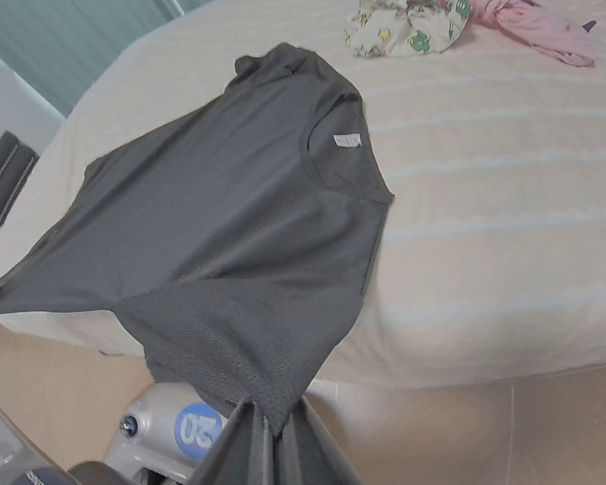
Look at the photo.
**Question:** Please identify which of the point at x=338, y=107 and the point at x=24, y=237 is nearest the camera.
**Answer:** the point at x=338, y=107

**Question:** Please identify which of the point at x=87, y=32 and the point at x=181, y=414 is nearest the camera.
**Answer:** the point at x=181, y=414

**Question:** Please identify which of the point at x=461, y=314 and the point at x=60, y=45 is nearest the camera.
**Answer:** the point at x=461, y=314

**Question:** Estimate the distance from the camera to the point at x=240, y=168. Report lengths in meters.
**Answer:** about 0.339 m

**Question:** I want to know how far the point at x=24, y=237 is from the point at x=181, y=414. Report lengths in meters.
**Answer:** about 0.658 m

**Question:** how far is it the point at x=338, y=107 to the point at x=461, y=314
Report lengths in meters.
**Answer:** about 0.295 m

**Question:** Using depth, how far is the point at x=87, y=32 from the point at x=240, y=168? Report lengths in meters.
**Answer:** about 2.190 m

